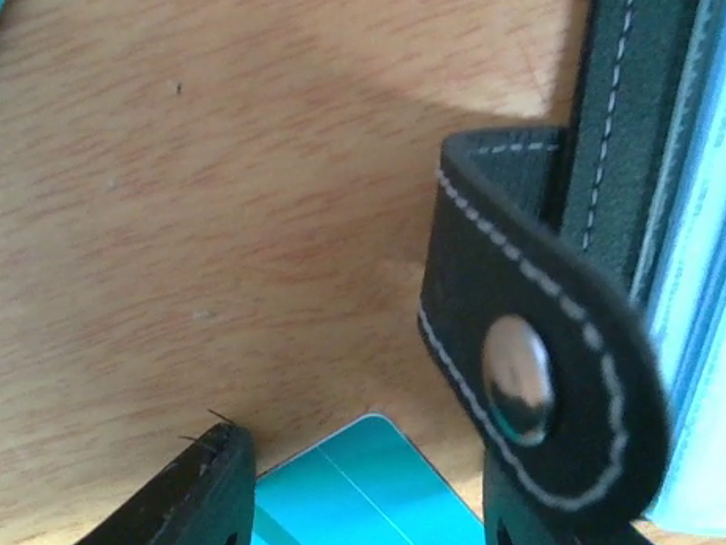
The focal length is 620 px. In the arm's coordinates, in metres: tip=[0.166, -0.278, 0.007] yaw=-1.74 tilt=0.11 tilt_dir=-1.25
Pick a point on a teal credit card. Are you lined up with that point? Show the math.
Teal credit card: at (354, 536)
Spot straight below the gripper: (367, 450)
Error right in the image ≈ -0.002 m
Error up in the image ≈ -0.019 m
Image right, in the arm's axes = (cos(yaw), sin(yaw)) = (cos(-1.74), sin(-1.74)) = (-0.168, -0.986)
Image up, in the arm's axes = (-sin(yaw), cos(yaw)) = (0.986, -0.168)
Move = error right × image right + error up × image up = -0.002 × (-0.168, -0.986) + (-0.019) × (0.986, -0.168) = (-0.018, 0.005) m
Target = tip + move = (0.166, -0.278) + (-0.018, 0.005) = (0.148, -0.273) m
Length of the move = √((-0.018)² + 0.005²) = 0.019 m
Lined up (within 0.02 m)? 0.019 < 0.02, so yes
